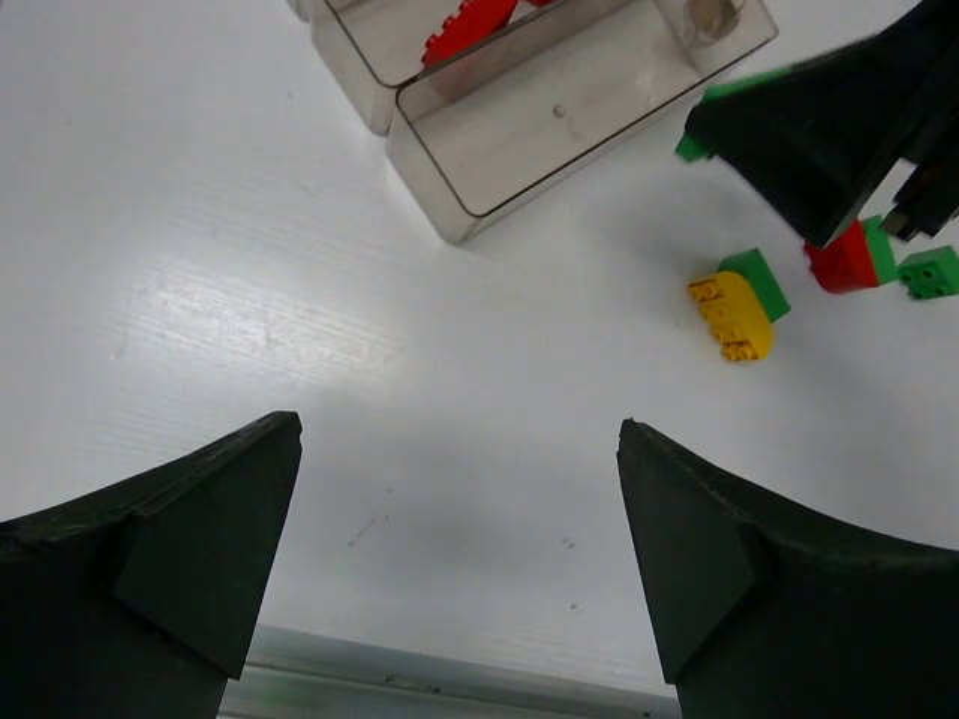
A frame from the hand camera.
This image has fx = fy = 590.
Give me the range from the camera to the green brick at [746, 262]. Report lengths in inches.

Around 14.8 in

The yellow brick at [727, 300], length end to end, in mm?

Around 61 mm

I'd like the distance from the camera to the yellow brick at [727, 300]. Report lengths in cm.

Around 37.2 cm

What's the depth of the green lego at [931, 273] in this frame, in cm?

Around 41.7 cm

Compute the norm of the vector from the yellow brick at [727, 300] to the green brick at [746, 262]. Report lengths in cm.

Around 2.9 cm

